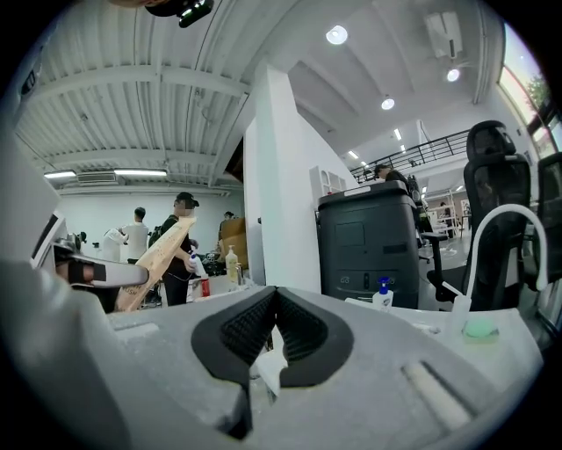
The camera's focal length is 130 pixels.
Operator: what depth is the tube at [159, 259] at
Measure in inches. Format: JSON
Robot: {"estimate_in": 6.0}
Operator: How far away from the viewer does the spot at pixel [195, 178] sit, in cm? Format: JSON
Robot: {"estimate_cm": 330.1}
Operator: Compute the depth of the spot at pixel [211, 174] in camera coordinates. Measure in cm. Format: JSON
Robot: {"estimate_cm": 297.5}
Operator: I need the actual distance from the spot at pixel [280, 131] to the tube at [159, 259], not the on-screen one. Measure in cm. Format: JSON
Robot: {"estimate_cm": 80.7}
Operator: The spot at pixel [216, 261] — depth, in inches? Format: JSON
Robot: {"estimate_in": 60.2}
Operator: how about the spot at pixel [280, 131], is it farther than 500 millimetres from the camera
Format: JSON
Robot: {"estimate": true}
